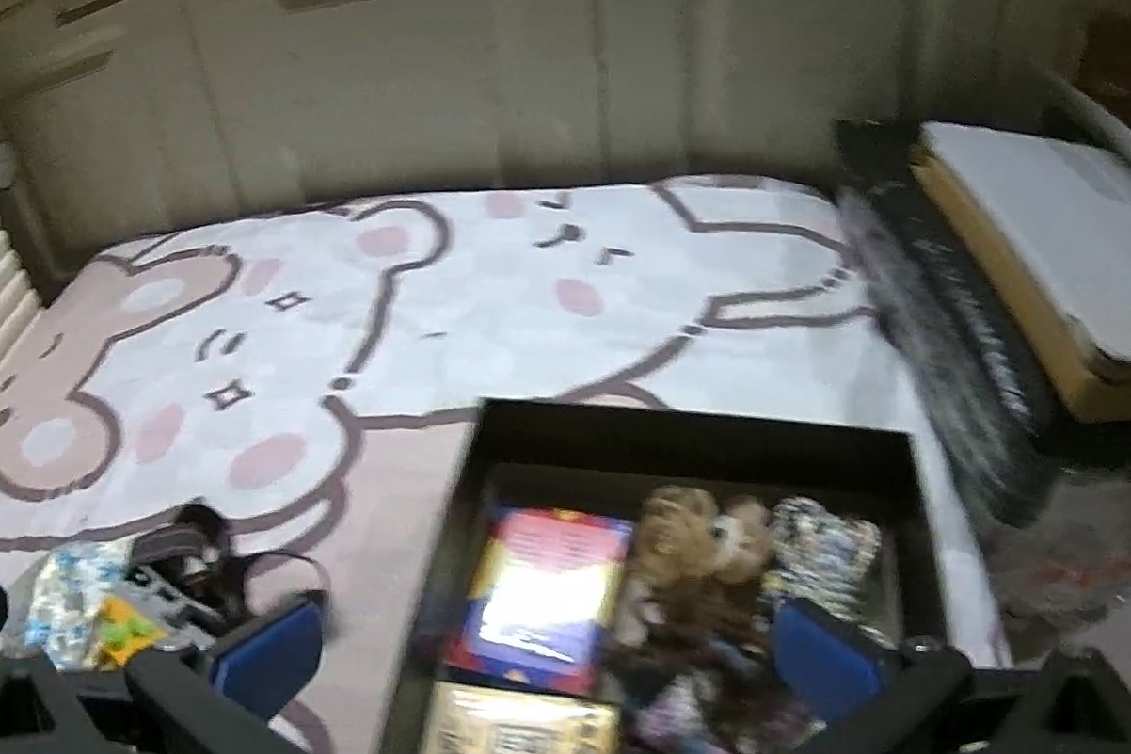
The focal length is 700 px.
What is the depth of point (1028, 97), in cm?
47.5
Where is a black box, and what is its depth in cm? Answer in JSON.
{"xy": [567, 456], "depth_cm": 33.2}
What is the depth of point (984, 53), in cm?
45.5
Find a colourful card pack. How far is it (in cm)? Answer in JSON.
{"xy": [547, 584], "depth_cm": 29.9}
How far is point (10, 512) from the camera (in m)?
0.376
